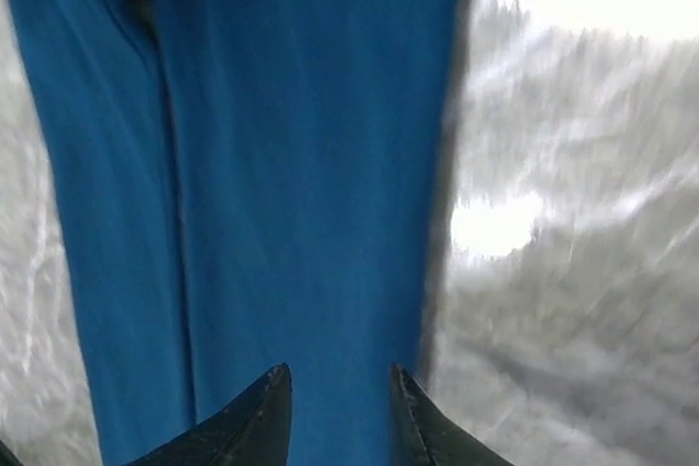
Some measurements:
Query: In image terms, is the blue cloth at pixel (303, 75) left of the end effector?
Result: Yes
Query: How far forward along the gripper's axis does the blue cloth at pixel (303, 75) sit relative to the gripper's fingertips (millimeters)?
Result: Still 75 mm.
